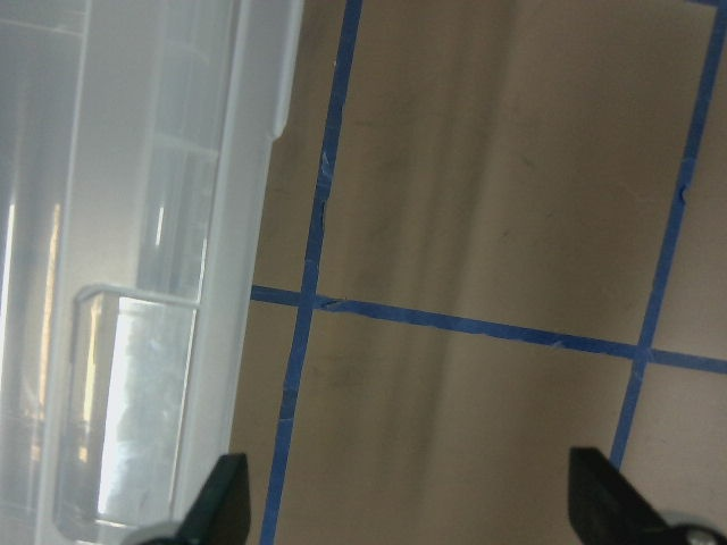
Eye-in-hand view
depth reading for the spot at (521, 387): 36.8 cm
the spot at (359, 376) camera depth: 36.1 cm
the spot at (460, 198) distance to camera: 34.8 cm
